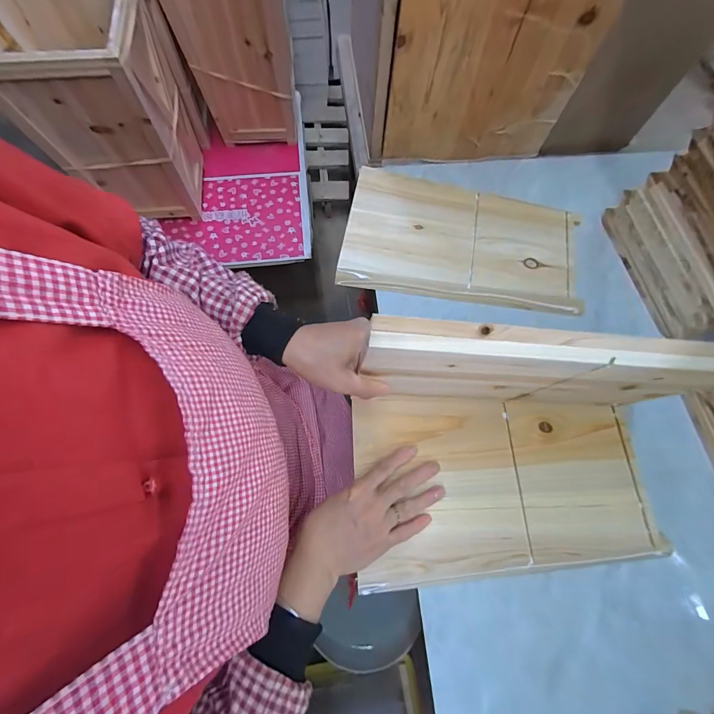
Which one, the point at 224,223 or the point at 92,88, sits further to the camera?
the point at 224,223

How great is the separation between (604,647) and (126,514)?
51.9cm

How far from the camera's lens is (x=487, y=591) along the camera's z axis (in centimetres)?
39.3

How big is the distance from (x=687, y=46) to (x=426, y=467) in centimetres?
71.2

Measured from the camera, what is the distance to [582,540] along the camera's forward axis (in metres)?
0.40

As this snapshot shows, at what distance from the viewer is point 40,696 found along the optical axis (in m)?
0.13

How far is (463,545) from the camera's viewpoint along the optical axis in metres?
0.39

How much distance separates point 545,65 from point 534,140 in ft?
0.40

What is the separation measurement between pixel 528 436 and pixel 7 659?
0.47 metres

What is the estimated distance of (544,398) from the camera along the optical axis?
16.35 inches

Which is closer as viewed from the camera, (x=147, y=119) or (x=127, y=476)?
(x=127, y=476)

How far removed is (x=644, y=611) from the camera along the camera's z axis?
15.67 inches

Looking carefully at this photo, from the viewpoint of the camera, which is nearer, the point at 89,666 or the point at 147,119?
the point at 89,666

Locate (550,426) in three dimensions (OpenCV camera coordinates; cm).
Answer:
(25.2, 9.1, 44.0)

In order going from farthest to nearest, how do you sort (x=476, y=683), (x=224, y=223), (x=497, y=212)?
(x=224, y=223), (x=497, y=212), (x=476, y=683)

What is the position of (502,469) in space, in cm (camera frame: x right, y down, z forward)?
(18.1, 14.1, 42.2)

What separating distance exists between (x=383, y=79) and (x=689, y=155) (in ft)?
1.36

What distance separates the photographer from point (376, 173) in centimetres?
57.7

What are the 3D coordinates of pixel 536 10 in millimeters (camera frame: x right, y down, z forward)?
(224, -433, 422)

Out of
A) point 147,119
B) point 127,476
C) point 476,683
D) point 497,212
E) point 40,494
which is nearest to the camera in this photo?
point 40,494

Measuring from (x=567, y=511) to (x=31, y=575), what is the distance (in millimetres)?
481

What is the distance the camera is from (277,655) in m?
0.31

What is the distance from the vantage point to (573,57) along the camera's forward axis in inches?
18.82
